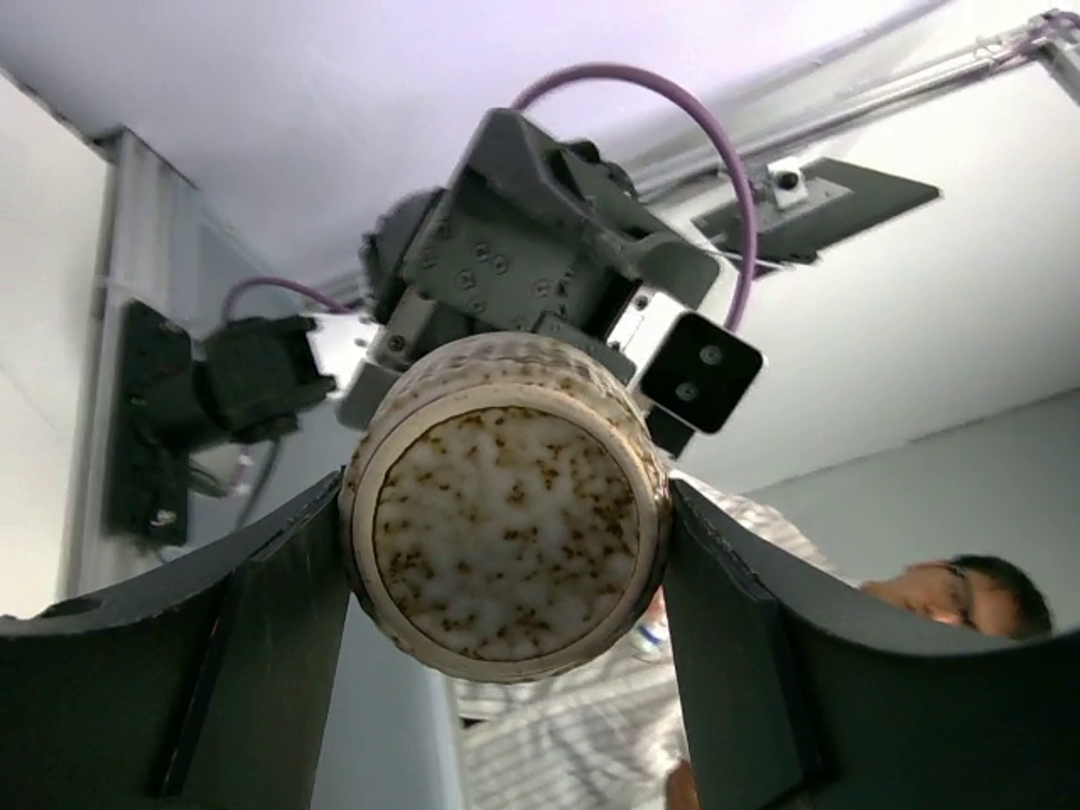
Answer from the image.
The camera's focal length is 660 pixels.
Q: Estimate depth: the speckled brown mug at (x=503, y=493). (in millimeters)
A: About 121mm
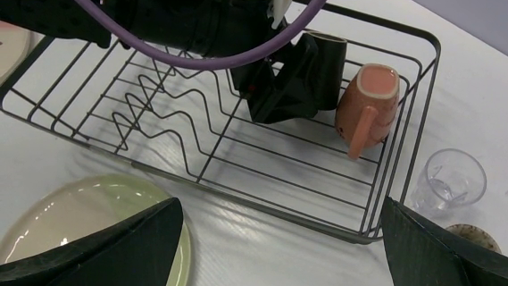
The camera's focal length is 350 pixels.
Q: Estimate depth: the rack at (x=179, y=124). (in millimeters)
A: About 455mm
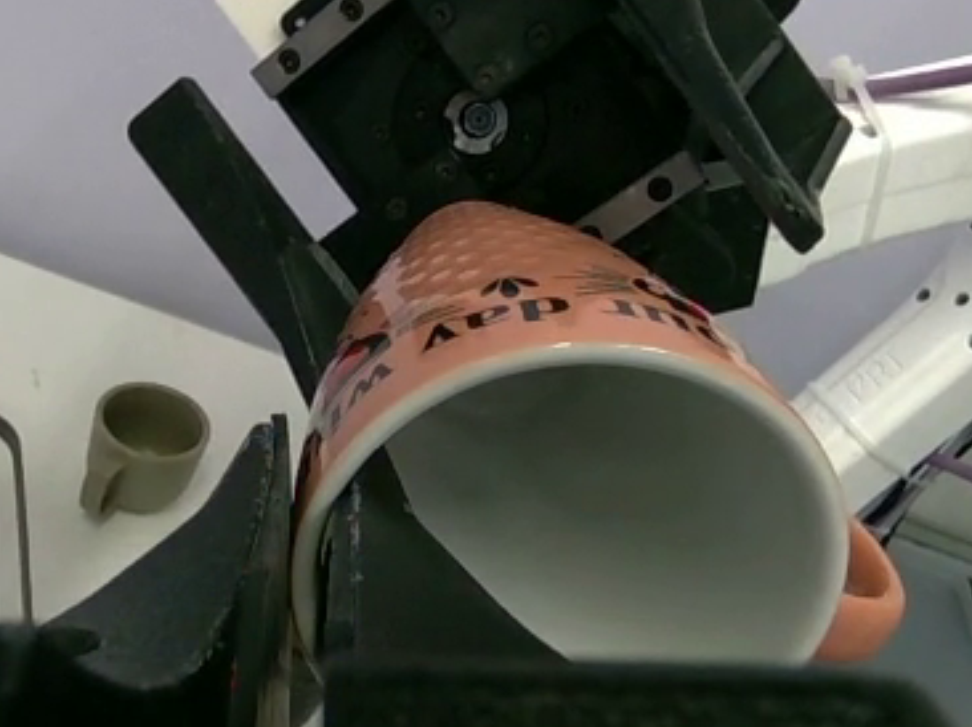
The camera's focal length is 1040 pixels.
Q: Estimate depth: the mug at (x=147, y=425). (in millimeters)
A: About 616mm
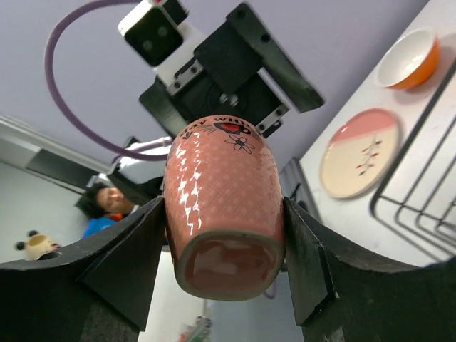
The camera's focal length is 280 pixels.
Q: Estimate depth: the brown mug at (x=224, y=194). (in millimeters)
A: About 116mm
